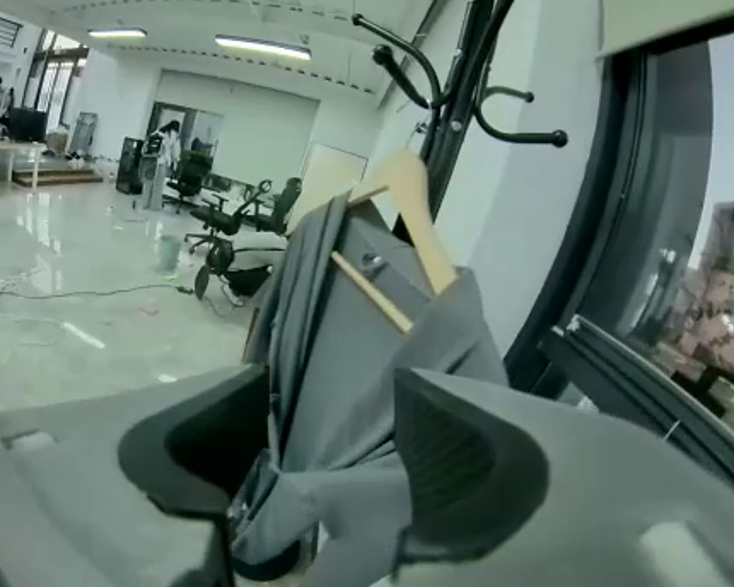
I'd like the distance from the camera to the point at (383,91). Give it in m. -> The picture puts the point at (383,91) at a depth of 3.07 m.
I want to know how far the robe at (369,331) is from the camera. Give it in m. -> From the lens, the robe at (369,331) is about 0.29 m away.
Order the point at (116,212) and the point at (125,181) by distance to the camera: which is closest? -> Comparing the point at (116,212) and the point at (125,181), the smaller distance from the camera belongs to the point at (116,212).
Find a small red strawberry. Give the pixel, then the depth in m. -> I can't find the small red strawberry in this picture.
